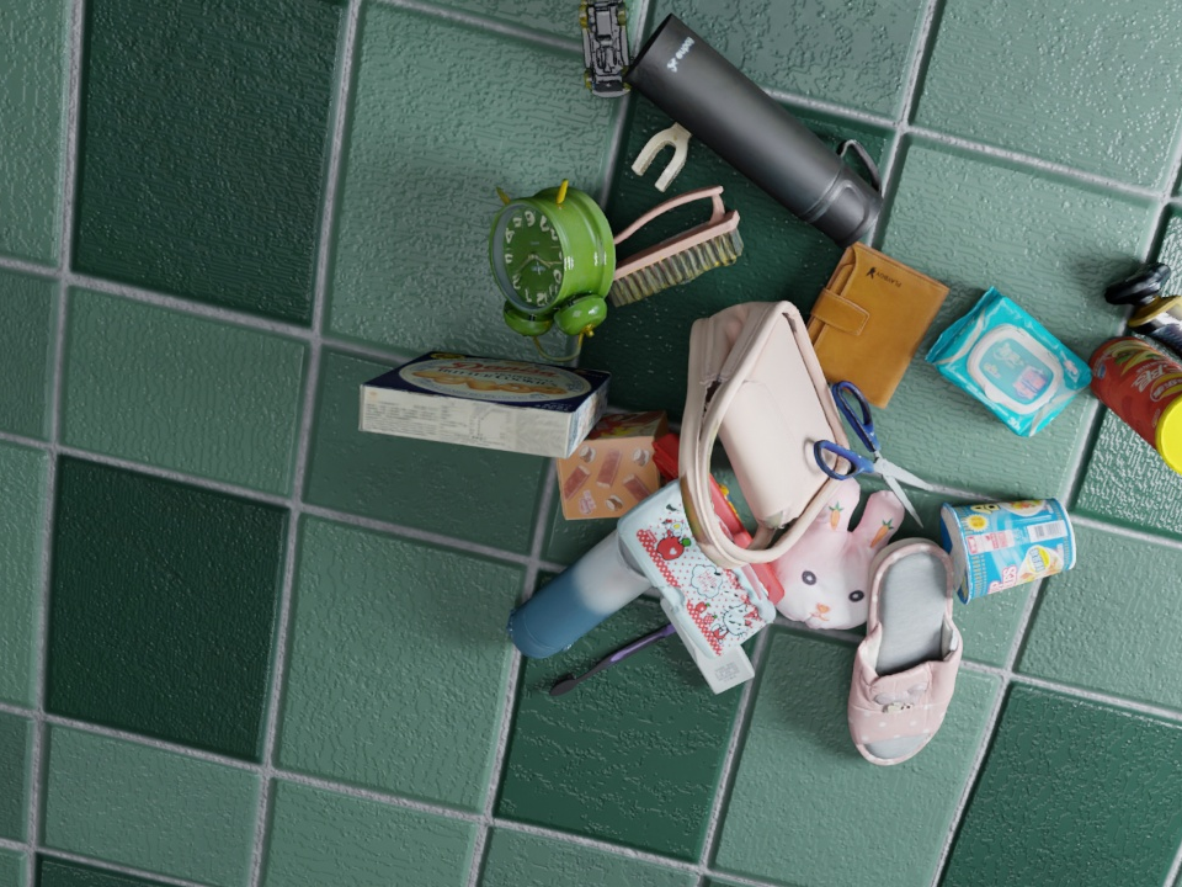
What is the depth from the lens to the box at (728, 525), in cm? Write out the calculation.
Edge pixels: (666, 427), (621, 658)
True size parallel to the image plane: about 21.5 cm
Apparent size = sqrt((666 - 621)^2 + (658 - 427)^2) = 235 px
Focal length: about 1130 px
Depth = focal length * true size / apparent size = 1130 * 21.5 / 235 = 103.4 cm
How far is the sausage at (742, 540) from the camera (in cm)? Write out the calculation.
Edge pixels: (714, 482), (780, 600)
True size parallel to the image plane: about 13.6 cm
Apparent size = sqrt((780 - 714)^2 + (600 - 482)^2) = 135 px
Depth = focal length * true size / apparent size = 1130 * 13.6 / 135 = 113.8 cm
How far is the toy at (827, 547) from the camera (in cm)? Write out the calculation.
Edge pixels: (859, 483), (804, 625)
True size parallel to the image plane: about 15.0 cm
Apparent size = sqrt((859 - 804)^2 + (625 - 483)^2) = 152 px
Depth = focal length * true size / apparent size = 1130 * 15.0 / 152 = 111.5 cm
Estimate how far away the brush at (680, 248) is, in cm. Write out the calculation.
Edge pixels: (613, 272), (739, 219)
True size parallel to the image plane: about 12.5 cm
Apparent size = sqrt((739 - 613)^2 + (272 - 219)^2) = 137 px
Depth = focal length * true size / apparent size = 1130 * 12.5 / 137 = 103.1 cm
